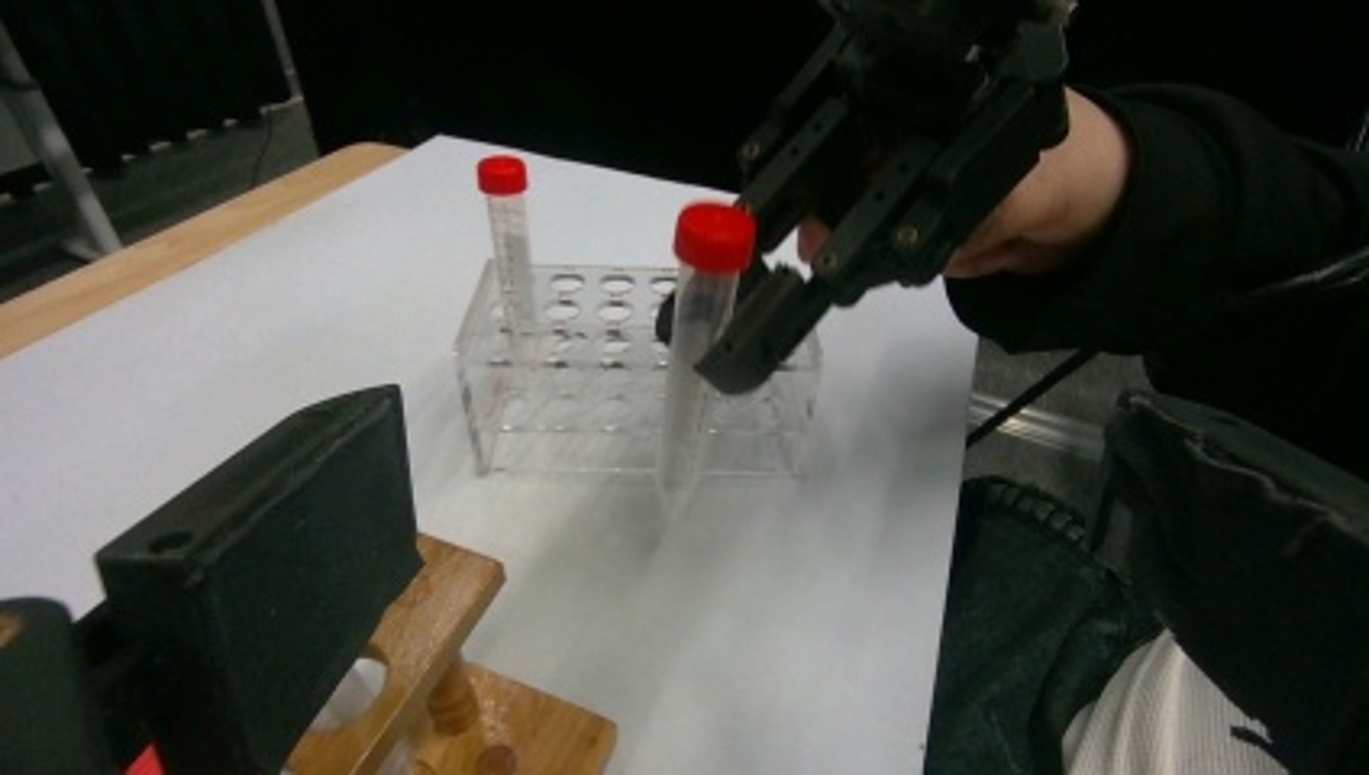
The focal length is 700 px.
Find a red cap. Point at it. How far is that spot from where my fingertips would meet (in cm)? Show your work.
Where the fingertips would meet: at (744, 435), depth ≈ 11.4 cm
Red cap: at (715, 227), depth ≈ 18.2 cm
Forward = object depth - fingertip depth = 18.2 - 11.4 = 6.8 cm
Right of the fingertips ≈ -0.2 cm
Down from the fingertips ≈ -4.9 cm
Distance = sqrt(forward^2 + right^2 + down^2) = sqrt(6.8^2 + (-0.2)^2 + (-4.9)^2) = 8.4 cm
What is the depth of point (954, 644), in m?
0.327
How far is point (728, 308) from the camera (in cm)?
19.8
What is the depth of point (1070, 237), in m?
0.240
